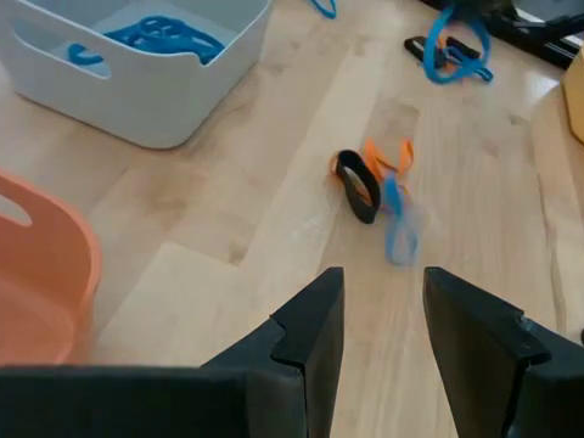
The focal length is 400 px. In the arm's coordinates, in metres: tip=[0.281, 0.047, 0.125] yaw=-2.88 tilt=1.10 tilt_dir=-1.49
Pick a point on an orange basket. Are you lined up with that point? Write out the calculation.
Orange basket: at (27, 265)
Spot straight below the gripper: (288, 418)
Error right in the picture ~ -0.136 m
Error up in the picture ~ 0.049 m
Picture right, in the arm's axes = (cos(yaw), sin(yaw)) = (cos(-2.88), sin(-2.88)) = (-0.966, -0.259)
Picture up, in the arm's axes = (-sin(yaw), cos(yaw)) = (0.259, -0.966)
Move = error right * picture right + error up * picture up = -0.136 * (-0.966, -0.259) + 0.049 * (0.259, -0.966) = (0.144, -0.012) m
Goal = tip + move = (0.281, 0.047) + (0.144, -0.012) = (0.425, 0.035) m
Length of the move = sqrt(0.144**2 + (-0.012)**2) = 0.144 m
Lined up (within 0.02 m)? 0.144 >= 0.02, so no
